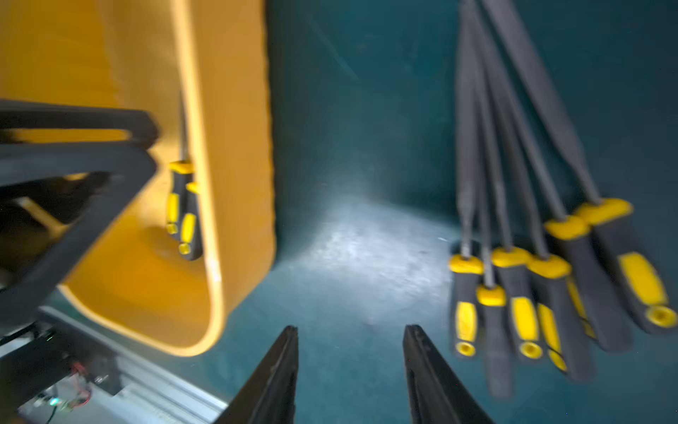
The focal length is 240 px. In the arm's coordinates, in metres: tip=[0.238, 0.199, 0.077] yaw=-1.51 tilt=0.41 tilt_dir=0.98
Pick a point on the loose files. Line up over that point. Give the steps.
Loose files: at (531, 257)
Spot straight below the gripper: (375, 267)
Error right in the image ≈ 0.083 m
Error up in the image ≈ 0.021 m
Image right, in the arm's axes = (cos(yaw), sin(yaw)) = (cos(-1.51), sin(-1.51)) = (0.061, -0.998)
Image up, in the arm's axes = (-sin(yaw), cos(yaw)) = (0.998, 0.061)
Move = error right × image right + error up × image up = 0.083 × (0.061, -0.998) + 0.021 × (0.998, 0.061) = (0.026, -0.082) m
New position = tip + move = (0.238, 0.199) + (0.026, -0.082) = (0.264, 0.117) m
Length of the move = √(0.026² + (-0.082)²) = 0.086 m
Lined up before the move (within 0.02 m)? 0.086 ≥ 0.02, so no
